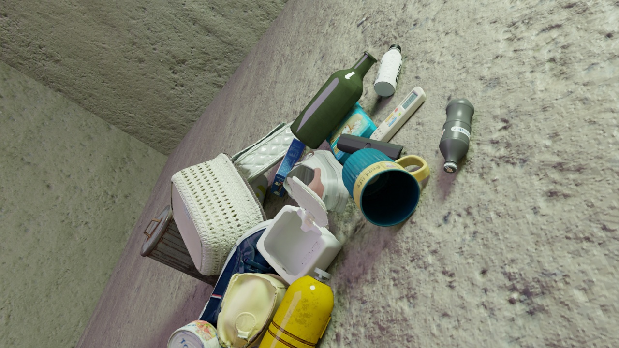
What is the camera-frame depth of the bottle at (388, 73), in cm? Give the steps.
Opposite edges: (395, 43), (382, 96)
True size across the view ≈ 10.4 cm
Apparent size = √((395 − 382)² + (96 − 43)²) = 55 px
Focal length ≈ 440 px
Depth = focal length × true size ÷ apparent size = 440 × 10.4 ÷ 55 = 83.2 cm
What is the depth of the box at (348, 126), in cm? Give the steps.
Opposite edges: (367, 114), (334, 155)
True size across the view ≈ 10.6 cm
Apparent size = √((367 − 334)² + (155 − 114)²) = 53 px
Depth = focal length × true size ÷ apparent size = 440 × 10.6 ÷ 53 = 88.0 cm
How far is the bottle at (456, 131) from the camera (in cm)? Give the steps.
Opposite edges: (463, 98), (449, 172)
True size across the view ≈ 9.9 cm
Apparent size = √((463 − 449)² + (172 − 98)²) = 75 px
Depth = focal length × true size ÷ apparent size = 440 × 9.9 ÷ 75 = 58.1 cm
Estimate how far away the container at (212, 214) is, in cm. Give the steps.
Opposite edges: (174, 174), (219, 273)
True size across the view ≈ 22.3 cm
Apparent size = √((219 − 174)² + (273 − 174)²) = 109 px
Depth = focal length × true size ÷ apparent size = 440 × 22.3 ÷ 109 = 90.0 cm
